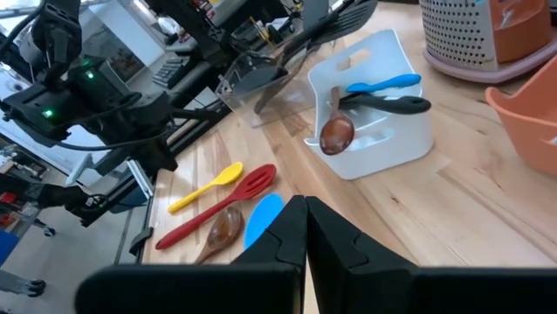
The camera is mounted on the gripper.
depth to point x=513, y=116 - 0.213 metres.
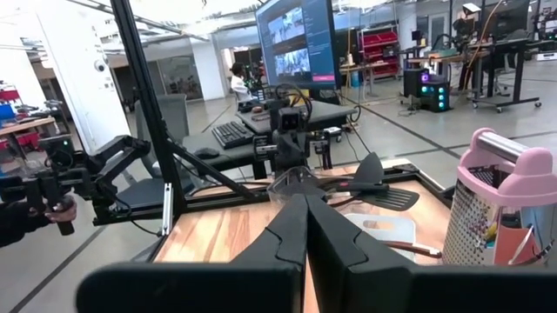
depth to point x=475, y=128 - 3.807 metres.
